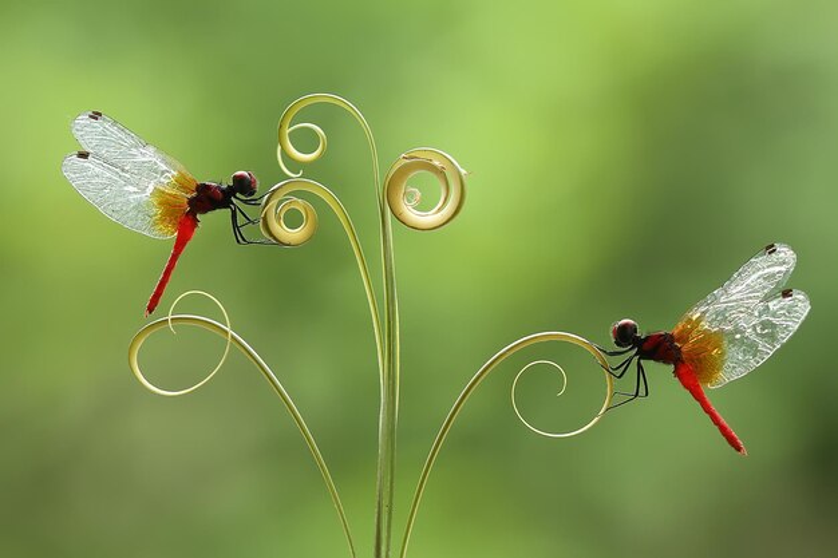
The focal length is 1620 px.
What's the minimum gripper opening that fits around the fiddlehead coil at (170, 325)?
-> 10 mm
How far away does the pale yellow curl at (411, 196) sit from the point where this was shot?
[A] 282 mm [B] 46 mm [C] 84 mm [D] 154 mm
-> D
